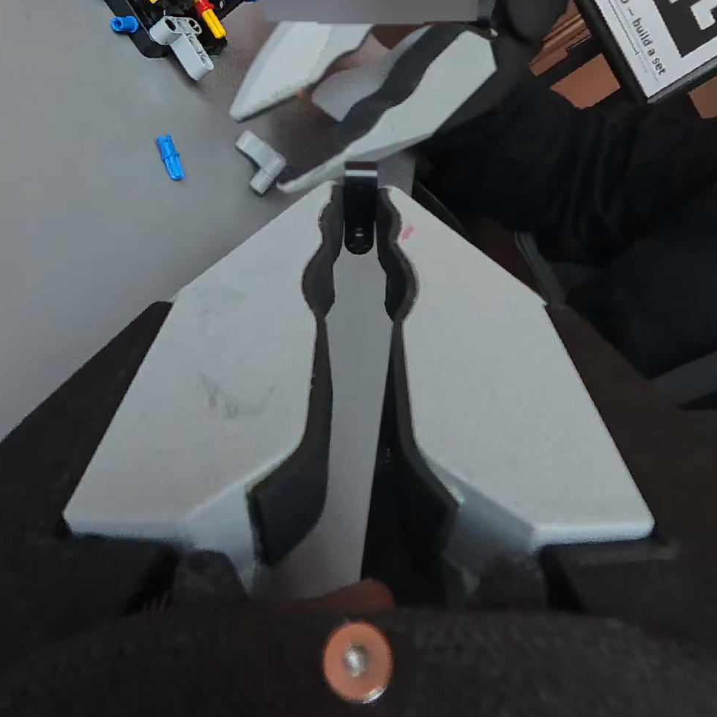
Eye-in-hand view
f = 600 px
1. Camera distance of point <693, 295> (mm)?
316
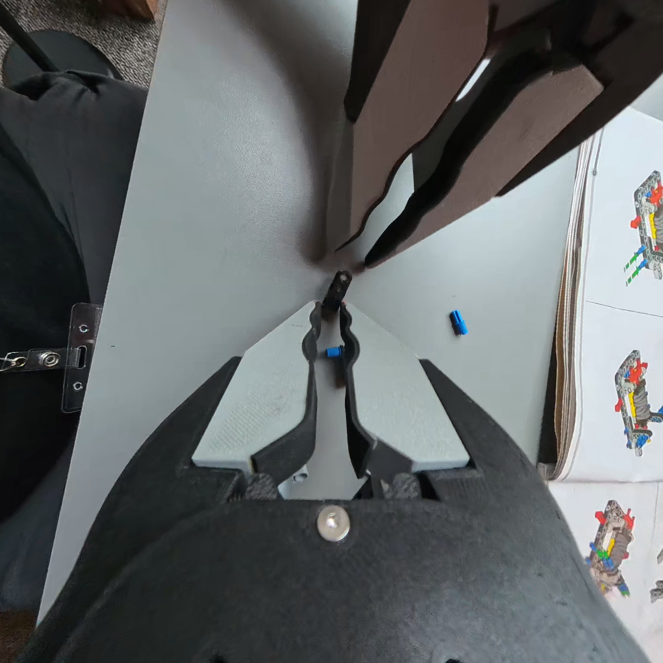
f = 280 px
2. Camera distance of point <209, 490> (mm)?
58
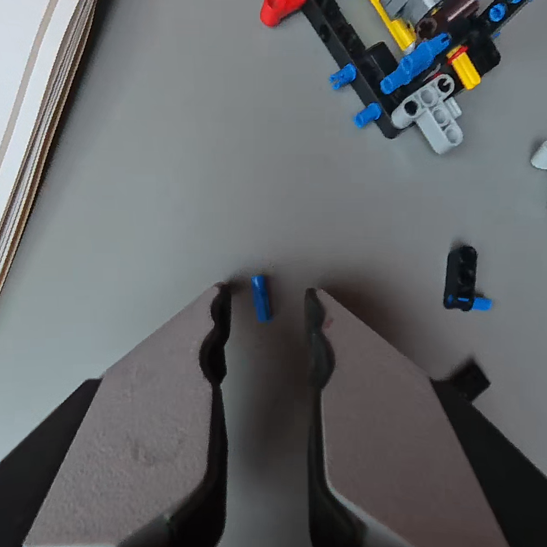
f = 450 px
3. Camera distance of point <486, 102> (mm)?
193
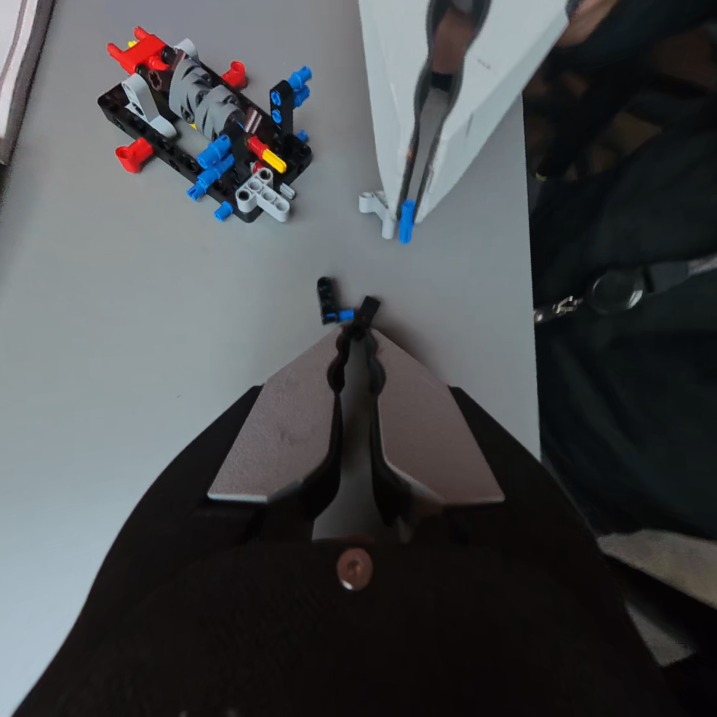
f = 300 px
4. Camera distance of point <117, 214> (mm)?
145
